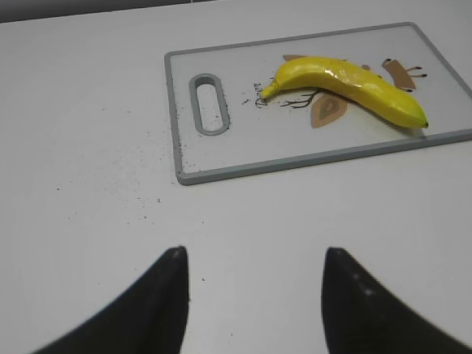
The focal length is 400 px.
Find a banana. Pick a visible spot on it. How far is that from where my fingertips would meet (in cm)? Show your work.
Where the fingertips would meet: at (255, 279), depth ≈ 12.0 cm
Banana: at (348, 81), depth ≈ 45.8 cm
Forward = object depth − fingertip depth = 45.8 − 12.0 = 33.8 cm
Right of the fingertips ≈ 11.2 cm
Down from the fingertips ≈ -13.6 cm
Distance = √(forward² + right² + down²) = √(33.8² + 11.2² + (-13.6)²) = 38.1 cm
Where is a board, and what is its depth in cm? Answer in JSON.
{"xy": [231, 168], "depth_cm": 41.8}
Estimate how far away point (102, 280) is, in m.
0.35
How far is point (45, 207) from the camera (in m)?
0.41
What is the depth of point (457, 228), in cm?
36.9
